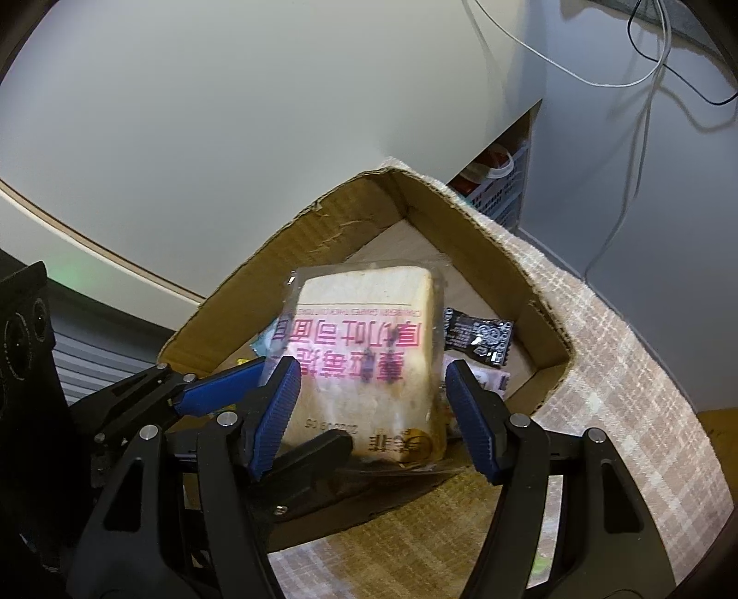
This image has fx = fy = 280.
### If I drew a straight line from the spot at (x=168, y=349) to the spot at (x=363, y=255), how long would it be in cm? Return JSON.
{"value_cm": 19.2}

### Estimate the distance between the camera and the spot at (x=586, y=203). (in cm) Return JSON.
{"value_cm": 50.0}

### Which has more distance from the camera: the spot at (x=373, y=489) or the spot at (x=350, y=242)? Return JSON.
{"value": "spot at (x=350, y=242)"}

